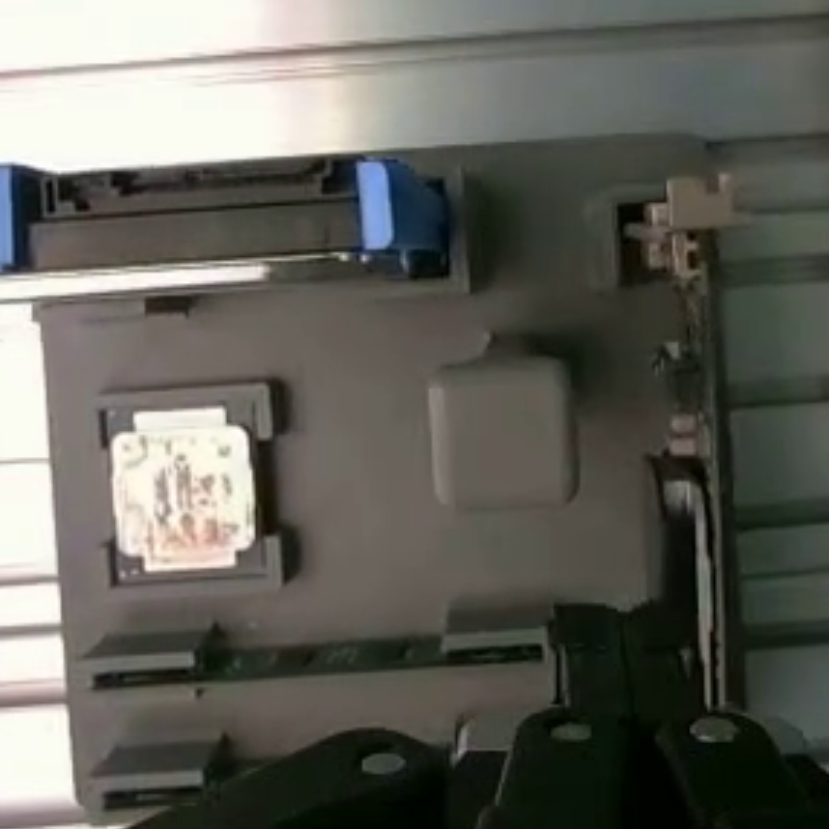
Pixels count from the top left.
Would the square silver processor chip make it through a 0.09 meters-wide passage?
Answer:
yes
